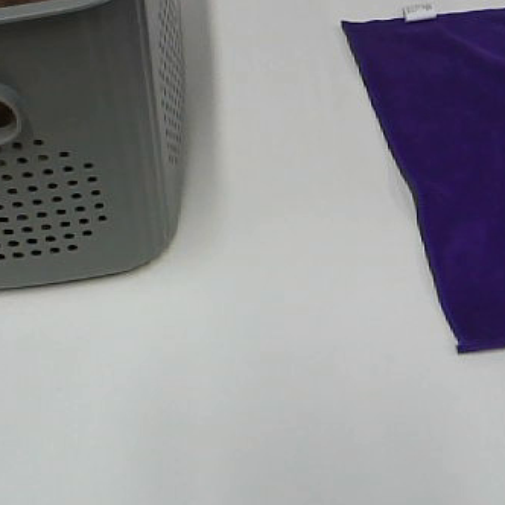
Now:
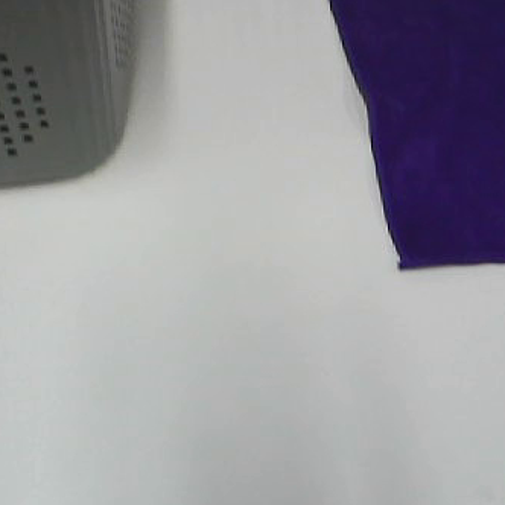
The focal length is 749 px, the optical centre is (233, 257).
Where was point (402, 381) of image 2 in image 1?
[468, 465]
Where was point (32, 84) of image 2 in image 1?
[92, 179]
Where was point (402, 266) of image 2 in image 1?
[461, 349]
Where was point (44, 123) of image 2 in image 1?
[103, 218]
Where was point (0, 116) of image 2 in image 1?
[62, 211]
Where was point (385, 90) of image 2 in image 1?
[431, 179]
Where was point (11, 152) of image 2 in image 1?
[72, 247]
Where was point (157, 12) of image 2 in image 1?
[207, 118]
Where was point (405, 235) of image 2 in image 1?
[461, 318]
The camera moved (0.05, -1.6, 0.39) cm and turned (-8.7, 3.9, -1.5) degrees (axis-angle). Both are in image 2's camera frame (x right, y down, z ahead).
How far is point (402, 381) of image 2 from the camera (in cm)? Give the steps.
In image 1: (468, 465)
Lens distortion: small
With the camera's turn undone = (468, 465) rotated by (8.7, -3.9, 1.5) degrees = (403, 349)
Shift in y = 349 - 381 = -32 px
Pixels from centre = 349 - 257 = 92 px
Depth = (focal length · move down - pixels from centre · move ahead) / shift = (749 · (-1.6) - 92 · 0.39) / (-32) = (-1198.4 - 35.88) / (-32) = -1234.28 / (-32) = 38.6 cm
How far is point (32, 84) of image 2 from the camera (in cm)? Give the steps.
In image 1: (92, 179)
Lens distortion: small
With the camera's turn undone = (92, 179) rotated by (8.7, -3.9, 1.5) degrees = (37, 54)
Shift in y = 54 - 84 = -30 px
Pixels from centre = 54 - 257 = -203 px
Depth = (focal length · move down - pixels from centre · move ahead) / shift = (749 · (-1.6) - (-203) · 0.39) / (-30) = (-1198.4 - (-79.17)) / (-30) = -1119.23 / (-30) = 37.3 cm
